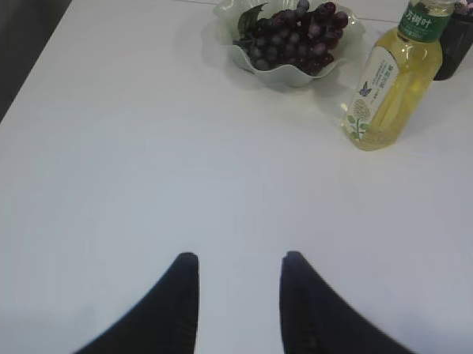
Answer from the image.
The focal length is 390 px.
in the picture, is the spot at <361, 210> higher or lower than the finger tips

higher

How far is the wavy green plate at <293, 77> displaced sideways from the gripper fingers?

7.4 cm to the right

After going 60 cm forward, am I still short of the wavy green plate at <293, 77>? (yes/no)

no

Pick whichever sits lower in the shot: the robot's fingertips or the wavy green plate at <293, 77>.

the robot's fingertips

